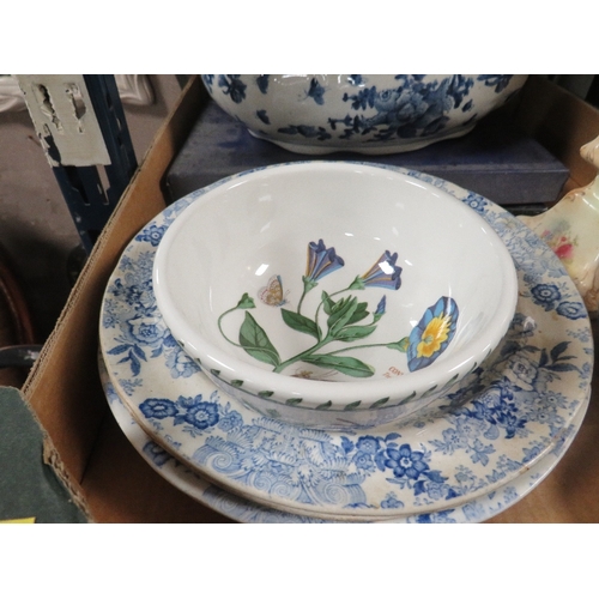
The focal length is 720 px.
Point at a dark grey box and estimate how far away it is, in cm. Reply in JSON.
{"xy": [453, 158], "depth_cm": 54.0}
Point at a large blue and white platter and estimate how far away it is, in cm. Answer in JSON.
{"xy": [380, 455], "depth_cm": 34.5}
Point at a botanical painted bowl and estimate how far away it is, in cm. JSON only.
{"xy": [333, 291], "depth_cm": 48.2}
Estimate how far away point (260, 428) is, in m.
0.354
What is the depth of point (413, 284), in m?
0.466
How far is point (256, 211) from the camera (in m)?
0.470
